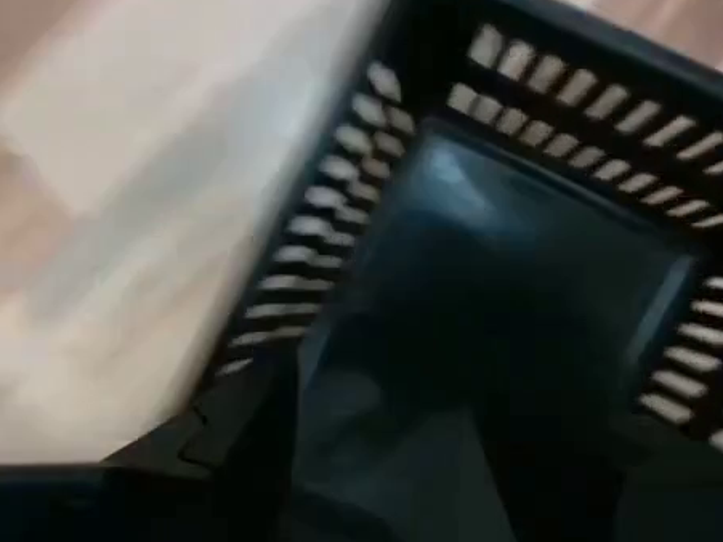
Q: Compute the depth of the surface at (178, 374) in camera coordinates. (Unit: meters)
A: 0.156
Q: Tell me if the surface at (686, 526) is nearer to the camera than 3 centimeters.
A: no
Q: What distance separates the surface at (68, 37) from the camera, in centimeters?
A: 14.8
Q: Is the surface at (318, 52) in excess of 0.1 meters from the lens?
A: yes
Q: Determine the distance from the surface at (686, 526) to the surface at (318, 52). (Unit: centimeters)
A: 14.0
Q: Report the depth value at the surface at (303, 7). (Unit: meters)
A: 0.149
